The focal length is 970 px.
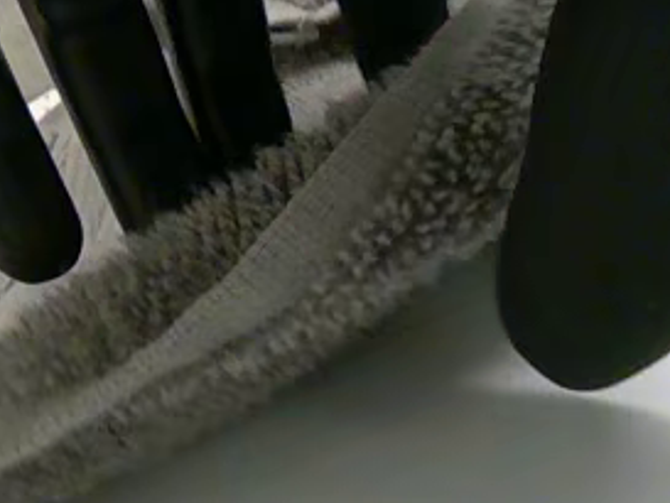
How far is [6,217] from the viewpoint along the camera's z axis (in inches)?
5.08

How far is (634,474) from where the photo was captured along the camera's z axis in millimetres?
123

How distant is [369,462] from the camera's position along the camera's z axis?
146mm

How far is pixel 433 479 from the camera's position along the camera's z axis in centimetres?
13.7
